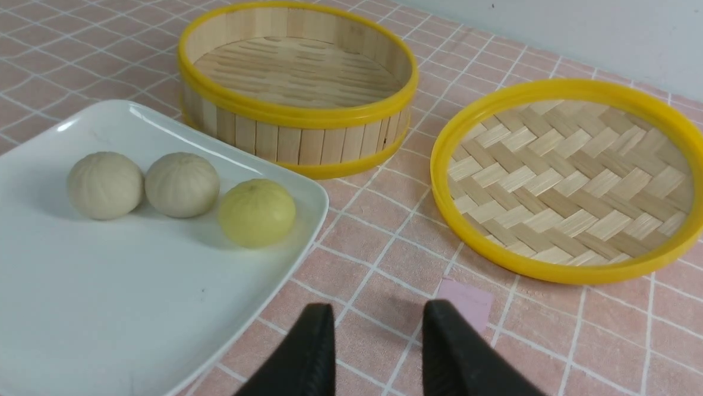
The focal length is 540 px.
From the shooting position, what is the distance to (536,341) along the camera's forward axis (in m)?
0.364

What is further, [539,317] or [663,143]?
[663,143]

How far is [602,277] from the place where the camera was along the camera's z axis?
1.246 feet

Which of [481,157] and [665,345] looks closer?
[665,345]

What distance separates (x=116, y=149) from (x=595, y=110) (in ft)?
1.408

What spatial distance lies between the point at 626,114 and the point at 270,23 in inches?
14.69

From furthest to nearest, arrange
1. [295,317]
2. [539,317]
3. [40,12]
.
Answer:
[40,12] > [539,317] > [295,317]

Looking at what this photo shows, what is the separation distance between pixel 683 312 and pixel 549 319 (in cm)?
11.2

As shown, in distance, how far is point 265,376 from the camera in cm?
8.5

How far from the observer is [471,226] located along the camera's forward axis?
430mm

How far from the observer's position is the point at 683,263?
44.8 centimetres

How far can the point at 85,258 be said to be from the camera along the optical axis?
364 millimetres

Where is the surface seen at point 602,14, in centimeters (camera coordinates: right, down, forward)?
(32.6, -23.8, 70.3)

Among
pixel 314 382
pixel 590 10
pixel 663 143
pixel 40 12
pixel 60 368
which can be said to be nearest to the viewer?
pixel 314 382

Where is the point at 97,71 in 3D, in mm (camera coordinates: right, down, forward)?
(-260, -130, 559)

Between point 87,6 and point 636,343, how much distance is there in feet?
2.264

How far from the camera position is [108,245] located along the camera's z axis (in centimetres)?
37.6

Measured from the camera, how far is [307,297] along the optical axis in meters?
0.370

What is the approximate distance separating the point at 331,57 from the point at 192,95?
181 millimetres

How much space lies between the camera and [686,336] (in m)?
0.386

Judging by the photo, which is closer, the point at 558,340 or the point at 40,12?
the point at 558,340

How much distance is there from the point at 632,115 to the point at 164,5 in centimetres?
56.8

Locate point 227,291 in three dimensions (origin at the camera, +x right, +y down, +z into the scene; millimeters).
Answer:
(-83, 62, 359)
